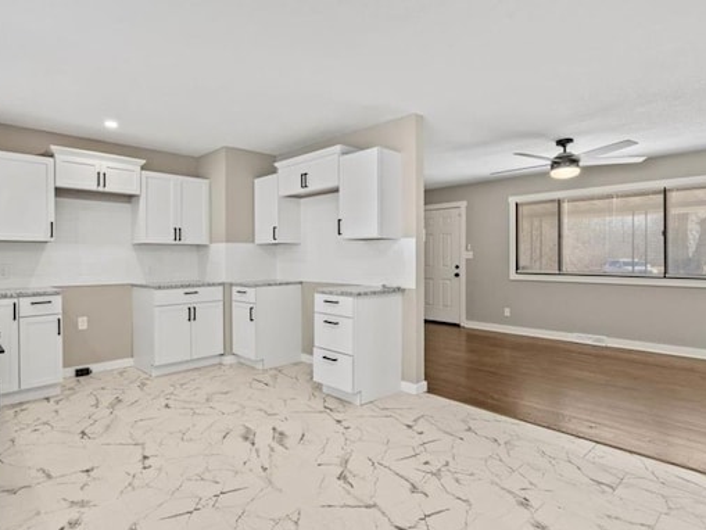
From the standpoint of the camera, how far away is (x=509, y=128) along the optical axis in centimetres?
438

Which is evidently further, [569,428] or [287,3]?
[569,428]

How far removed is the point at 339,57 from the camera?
2716 mm

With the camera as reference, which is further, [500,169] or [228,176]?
[500,169]

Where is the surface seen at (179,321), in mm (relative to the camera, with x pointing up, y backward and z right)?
(-578, -4376, -1794)

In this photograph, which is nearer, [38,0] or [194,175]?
[38,0]

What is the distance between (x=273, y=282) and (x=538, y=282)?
4000mm

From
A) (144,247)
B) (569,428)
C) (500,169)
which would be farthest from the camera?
(500,169)

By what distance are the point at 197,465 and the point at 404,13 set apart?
270 centimetres

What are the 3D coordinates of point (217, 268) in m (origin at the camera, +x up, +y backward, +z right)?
(-0.04, -4.88, -1.56)

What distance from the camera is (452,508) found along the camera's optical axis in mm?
2125

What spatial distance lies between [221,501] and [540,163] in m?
5.41

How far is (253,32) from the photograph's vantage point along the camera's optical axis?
7.77 ft

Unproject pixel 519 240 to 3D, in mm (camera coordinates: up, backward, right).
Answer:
(373, -6842, 2515)

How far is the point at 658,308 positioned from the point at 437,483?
458cm

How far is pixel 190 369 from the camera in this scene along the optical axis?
4487 mm

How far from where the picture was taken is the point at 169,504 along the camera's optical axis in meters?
2.06

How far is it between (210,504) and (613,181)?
19.5 feet

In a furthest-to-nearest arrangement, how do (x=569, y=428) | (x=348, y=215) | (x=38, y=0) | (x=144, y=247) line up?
(x=144, y=247), (x=348, y=215), (x=569, y=428), (x=38, y=0)

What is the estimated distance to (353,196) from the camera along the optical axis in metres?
3.91

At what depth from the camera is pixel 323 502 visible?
2.13m

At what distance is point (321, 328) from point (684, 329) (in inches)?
175

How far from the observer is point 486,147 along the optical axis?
200 inches
